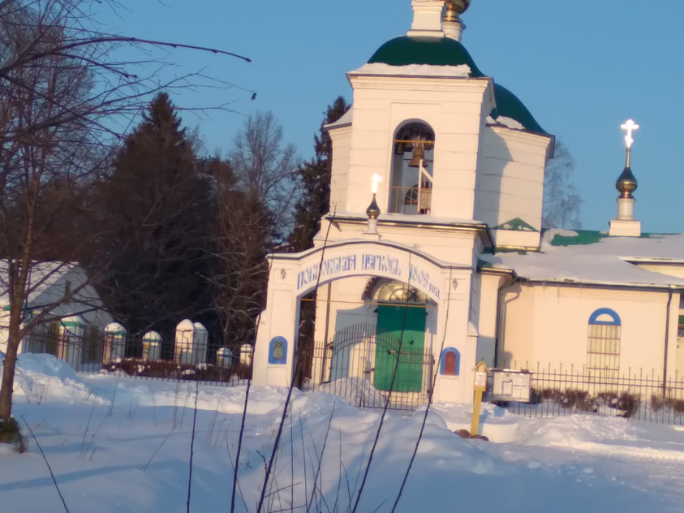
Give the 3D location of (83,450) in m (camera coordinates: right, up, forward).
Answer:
(-2.38, -1.79, 8.22)

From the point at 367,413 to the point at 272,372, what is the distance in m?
5.57

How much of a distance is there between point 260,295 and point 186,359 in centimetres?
1266

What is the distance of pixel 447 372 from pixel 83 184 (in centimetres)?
1266

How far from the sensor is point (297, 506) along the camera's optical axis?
7.54m

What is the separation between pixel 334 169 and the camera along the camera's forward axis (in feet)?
85.8

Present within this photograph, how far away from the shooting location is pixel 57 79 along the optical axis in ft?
14.6

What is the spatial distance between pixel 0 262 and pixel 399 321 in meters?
13.7

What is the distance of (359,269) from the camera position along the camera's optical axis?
1899cm

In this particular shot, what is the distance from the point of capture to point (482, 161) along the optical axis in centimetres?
2586

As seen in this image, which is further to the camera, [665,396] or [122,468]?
[665,396]

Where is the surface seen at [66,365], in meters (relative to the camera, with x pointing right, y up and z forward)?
(-5.54, -2.20, 17.94)

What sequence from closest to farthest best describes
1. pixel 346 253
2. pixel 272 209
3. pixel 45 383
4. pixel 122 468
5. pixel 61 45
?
pixel 61 45, pixel 122 468, pixel 45 383, pixel 346 253, pixel 272 209

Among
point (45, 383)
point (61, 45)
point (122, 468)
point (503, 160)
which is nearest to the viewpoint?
point (61, 45)

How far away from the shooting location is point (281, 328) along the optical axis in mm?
19412

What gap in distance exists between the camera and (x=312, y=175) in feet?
127

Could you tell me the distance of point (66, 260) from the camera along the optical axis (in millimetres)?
7309

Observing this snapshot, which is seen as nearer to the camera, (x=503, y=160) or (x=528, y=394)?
(x=528, y=394)

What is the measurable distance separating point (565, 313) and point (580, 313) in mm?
402

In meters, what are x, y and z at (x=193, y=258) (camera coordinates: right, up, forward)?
(-6.24, -0.09, 37.54)

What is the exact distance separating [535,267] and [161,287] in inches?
686

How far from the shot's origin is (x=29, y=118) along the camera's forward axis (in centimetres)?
414

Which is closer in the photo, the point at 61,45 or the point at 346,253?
the point at 61,45
